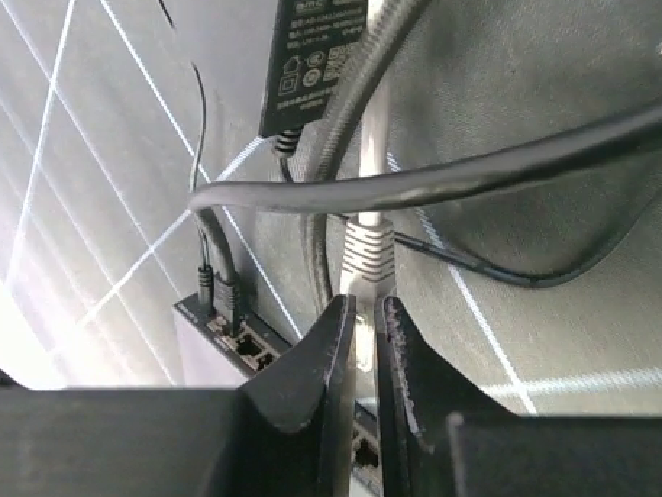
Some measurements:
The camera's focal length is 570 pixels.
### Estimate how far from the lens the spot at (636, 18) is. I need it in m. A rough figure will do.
0.10 m

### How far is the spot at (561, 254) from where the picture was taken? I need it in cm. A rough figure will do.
13 cm

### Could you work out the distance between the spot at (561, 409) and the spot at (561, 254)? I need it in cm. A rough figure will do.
5 cm

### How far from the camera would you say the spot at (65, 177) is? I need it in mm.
388 mm

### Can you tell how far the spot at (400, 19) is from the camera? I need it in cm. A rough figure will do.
10 cm

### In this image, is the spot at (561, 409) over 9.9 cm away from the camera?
yes

